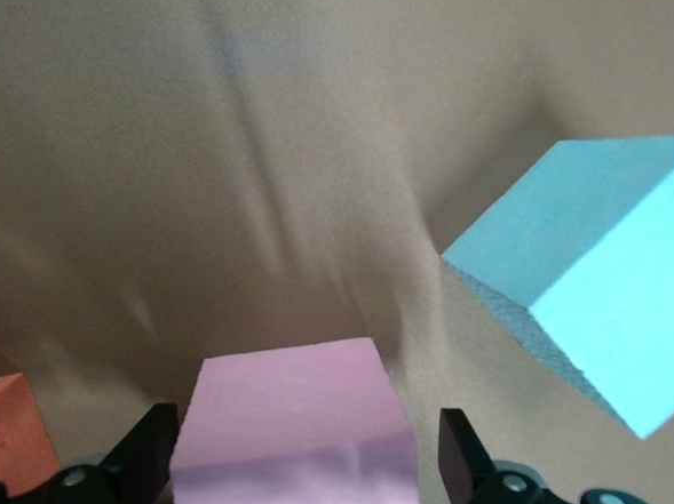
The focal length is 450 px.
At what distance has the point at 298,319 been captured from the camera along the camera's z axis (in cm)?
16.2

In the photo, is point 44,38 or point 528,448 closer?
point 44,38

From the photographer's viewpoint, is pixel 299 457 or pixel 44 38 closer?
pixel 299 457

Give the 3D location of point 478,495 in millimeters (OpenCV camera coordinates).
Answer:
(32, 55, 98)

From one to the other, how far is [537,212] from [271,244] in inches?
3.43

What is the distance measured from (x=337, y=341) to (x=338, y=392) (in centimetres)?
3.5

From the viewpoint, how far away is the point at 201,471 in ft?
0.349

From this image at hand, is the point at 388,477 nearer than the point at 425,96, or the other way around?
the point at 388,477

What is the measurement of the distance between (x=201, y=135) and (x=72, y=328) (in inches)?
3.17

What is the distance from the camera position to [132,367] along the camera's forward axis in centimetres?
15.8

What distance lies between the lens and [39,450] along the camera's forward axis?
0.503 ft

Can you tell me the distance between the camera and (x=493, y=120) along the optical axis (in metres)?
0.157

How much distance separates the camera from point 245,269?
156mm

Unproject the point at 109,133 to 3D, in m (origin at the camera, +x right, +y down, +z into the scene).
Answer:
(-0.072, -0.038, 0.140)

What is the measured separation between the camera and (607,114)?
16.2 cm

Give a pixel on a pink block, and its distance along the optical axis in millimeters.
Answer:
(293, 430), 117 millimeters

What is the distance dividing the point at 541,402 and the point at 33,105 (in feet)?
0.709

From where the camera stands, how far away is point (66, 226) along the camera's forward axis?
14.4 cm
